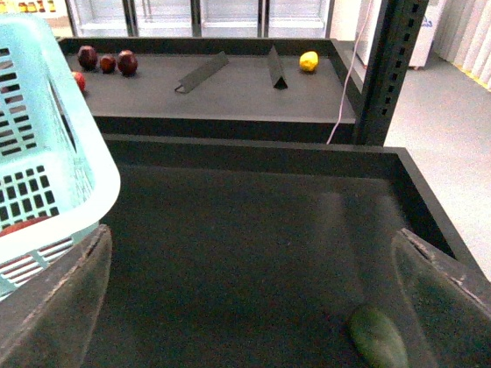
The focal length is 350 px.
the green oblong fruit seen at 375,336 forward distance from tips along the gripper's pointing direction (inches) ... 7.4
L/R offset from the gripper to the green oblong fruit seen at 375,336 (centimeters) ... right: 18.1
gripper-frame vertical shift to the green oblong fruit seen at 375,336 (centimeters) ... down: 33.4
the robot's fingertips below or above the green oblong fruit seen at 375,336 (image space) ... above
